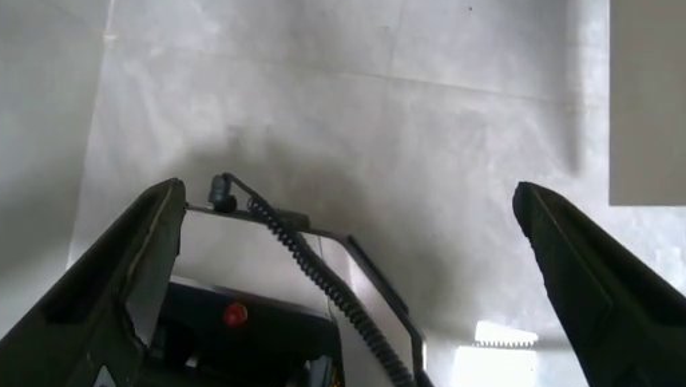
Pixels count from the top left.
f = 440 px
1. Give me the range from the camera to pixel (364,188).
29.8 inches.
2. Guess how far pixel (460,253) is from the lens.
28.9 inches.
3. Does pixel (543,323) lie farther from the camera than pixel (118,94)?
Nope.
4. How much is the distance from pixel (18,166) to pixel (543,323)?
35.5 inches.
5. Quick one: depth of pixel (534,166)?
28.2 inches.
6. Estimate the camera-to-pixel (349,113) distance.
30.1 inches.
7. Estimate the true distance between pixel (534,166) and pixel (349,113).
12.4 inches.
